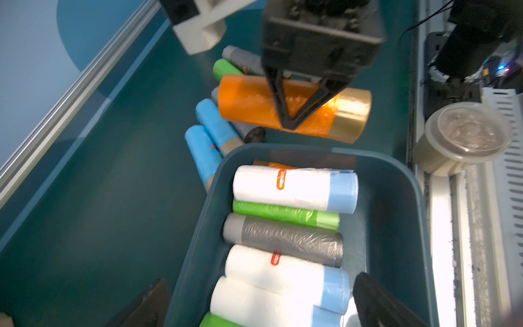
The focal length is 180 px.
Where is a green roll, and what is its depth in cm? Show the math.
Pixel: (315, 218)
Opposite edges: (233, 207), (339, 222)
Size in pixels = √((339 − 233)² + (222 − 207)²) = 107 px
Real size ≈ 14.5 cm
Distance = focal length × real size / size in pixels = 180 × 14.5 / 107 = 24.4 cm
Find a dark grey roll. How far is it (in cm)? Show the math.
Pixel: (309, 243)
Opposite edges: (224, 225), (343, 251)
Size in pixels = √((343 − 224)² + (251 − 225)²) = 122 px
Real size ≈ 15.4 cm
Distance = focal length × real size / size in pixels = 180 × 15.4 / 122 = 22.7 cm
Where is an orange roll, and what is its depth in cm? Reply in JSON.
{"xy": [246, 100], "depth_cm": 19.1}
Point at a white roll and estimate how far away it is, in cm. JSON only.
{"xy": [246, 304], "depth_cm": 21.1}
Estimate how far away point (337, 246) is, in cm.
21.7
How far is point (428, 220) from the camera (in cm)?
25.0
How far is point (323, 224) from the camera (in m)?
0.235
